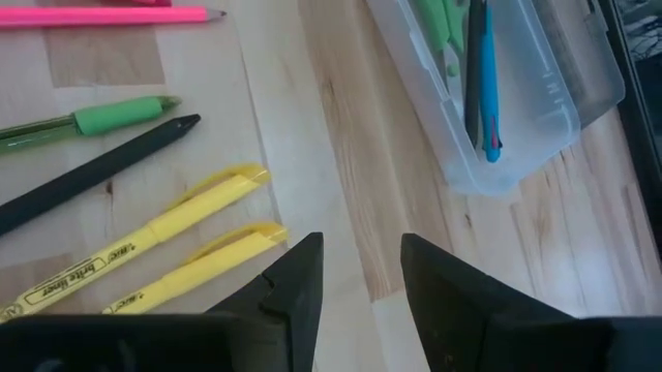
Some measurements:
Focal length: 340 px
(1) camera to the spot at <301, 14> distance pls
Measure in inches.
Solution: 8.4 inches
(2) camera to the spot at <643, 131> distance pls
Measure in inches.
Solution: 15.2 inches
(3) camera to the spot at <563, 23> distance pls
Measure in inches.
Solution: 14.0 inches
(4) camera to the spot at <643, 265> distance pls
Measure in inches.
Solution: 14.7 inches
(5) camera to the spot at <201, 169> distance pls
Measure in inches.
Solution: 6.8 inches
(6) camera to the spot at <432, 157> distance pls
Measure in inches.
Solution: 9.8 inches
